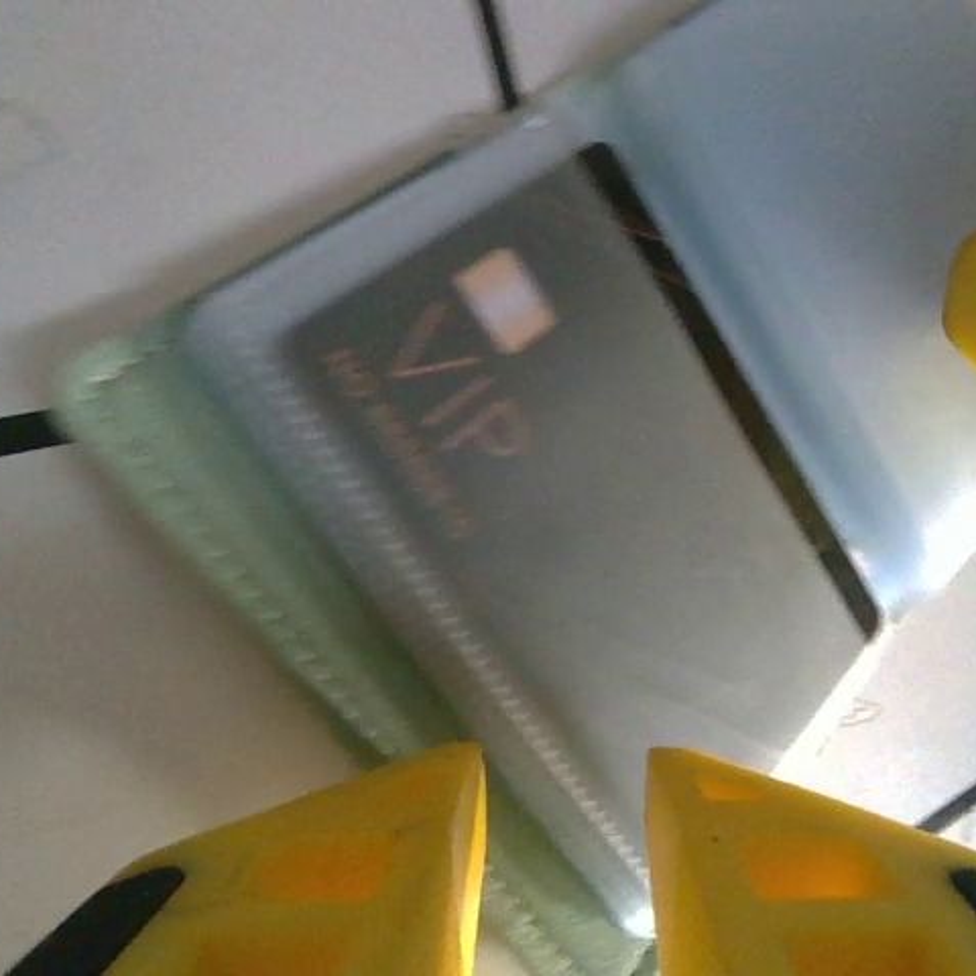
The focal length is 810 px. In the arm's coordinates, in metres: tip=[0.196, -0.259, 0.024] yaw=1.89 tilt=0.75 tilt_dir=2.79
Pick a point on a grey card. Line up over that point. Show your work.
Grey card: pixel (576, 511)
Where the gripper would land: (543, 776)
Error right in the picture ≈ 0.003 m
Error up in the picture ≈ 0.033 m
Picture right, in the arm's axes = (cos(yaw), sin(yaw)) = (cos(1.89), sin(1.89)) = (-0.314, 0.949)
Picture up, in the arm's axes = (-sin(yaw), cos(yaw)) = (-0.949, -0.314)
Move = error right × picture right + error up × picture up = 0.003 × (-0.314, 0.949) + 0.033 × (-0.949, -0.314) = (-0.032, -0.008) m
Target = tip + move = (0.196, -0.259) + (-0.032, -0.008) = (0.164, -0.267) m
Distance to move = √((-0.032)² + (-0.008)²) = 0.033 m
Lined up before the move (within 0.02 m)? 0.033 ≥ 0.02, so no
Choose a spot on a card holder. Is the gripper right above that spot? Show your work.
Card holder: pixel (820, 267)
Where the gripper would land: (543, 776)
Error right in the picture ≈ 0.046 m
Error up in the picture ≈ 0.072 m
Picture right, in the arm's axes = (cos(yaw), sin(yaw)) = (cos(1.89), sin(1.89)) = (-0.314, 0.949)
Picture up, in the arm's axes = (-sin(yaw), cos(yaw)) = (-0.949, -0.314)
Move = error right × picture right + error up × picture up = 0.046 × (-0.314, 0.949) + 0.072 × (-0.949, -0.314) = (-0.083, 0.021) m
Target = tip + move = (0.196, -0.259) + (-0.083, 0.021) = (0.113, -0.238) m
Distance to move = √((-0.083)² + 0.021²) = 0.086 m
Lined up (within 0.02 m)? 0.086 ≥ 0.02, so no
